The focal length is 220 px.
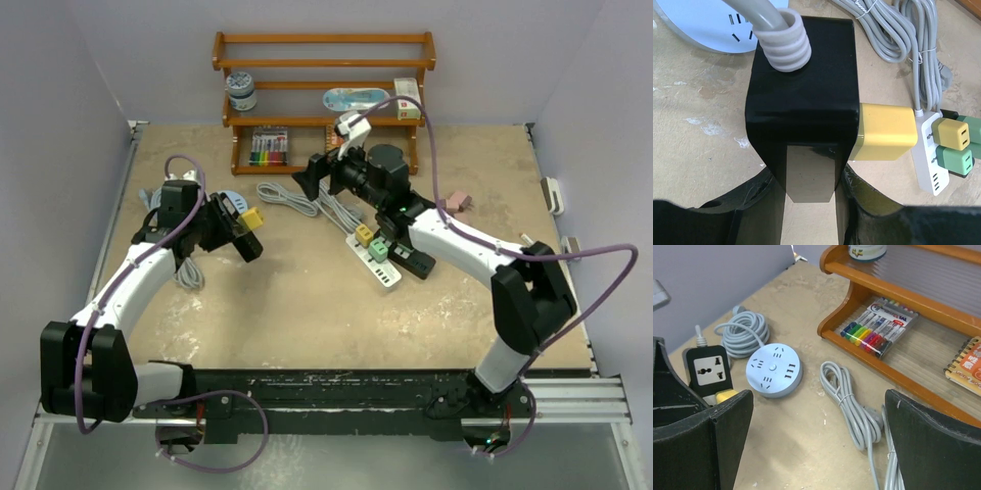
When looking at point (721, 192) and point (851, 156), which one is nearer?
point (851, 156)

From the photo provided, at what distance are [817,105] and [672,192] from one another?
0.217 metres

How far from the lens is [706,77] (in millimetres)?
210

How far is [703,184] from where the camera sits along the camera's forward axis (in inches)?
8.90

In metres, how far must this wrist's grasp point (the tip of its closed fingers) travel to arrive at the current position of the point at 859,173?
0.202

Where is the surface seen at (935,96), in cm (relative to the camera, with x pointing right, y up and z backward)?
(18.0, 4.0, -32.7)

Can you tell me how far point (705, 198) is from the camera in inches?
9.02

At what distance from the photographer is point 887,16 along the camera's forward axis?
25.6 cm

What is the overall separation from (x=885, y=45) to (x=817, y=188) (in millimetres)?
242

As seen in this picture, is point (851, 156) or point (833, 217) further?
point (833, 217)

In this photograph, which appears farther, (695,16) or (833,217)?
(833,217)

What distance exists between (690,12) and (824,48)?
0.476 ft

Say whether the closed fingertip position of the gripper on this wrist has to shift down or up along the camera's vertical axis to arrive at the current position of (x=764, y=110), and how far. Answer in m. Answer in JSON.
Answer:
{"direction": "up", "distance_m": 0.030}

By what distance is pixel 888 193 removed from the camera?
0.373 m

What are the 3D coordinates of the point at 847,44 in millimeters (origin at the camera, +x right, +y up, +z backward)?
(10, 26, -74)

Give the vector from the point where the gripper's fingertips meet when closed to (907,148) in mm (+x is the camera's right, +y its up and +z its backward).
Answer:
(56, 11, 22)

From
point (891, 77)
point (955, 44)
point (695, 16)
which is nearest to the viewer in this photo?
point (695, 16)

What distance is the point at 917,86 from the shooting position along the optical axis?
32.1 centimetres

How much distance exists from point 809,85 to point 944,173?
0.418 metres

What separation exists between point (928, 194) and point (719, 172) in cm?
39.8

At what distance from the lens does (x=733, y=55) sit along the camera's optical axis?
0.218 m

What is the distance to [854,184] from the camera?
94mm

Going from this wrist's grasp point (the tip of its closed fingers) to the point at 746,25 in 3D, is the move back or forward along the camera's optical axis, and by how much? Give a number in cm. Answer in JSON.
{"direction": "forward", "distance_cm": 4.2}

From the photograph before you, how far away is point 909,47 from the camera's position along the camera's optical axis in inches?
10.99

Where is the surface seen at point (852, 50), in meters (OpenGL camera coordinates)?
(0.012, 0.024, -0.073)

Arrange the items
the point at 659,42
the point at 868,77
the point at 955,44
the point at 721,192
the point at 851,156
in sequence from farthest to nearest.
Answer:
the point at 955,44 → the point at 868,77 → the point at 721,192 → the point at 659,42 → the point at 851,156

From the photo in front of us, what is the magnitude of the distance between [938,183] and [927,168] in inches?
1.84
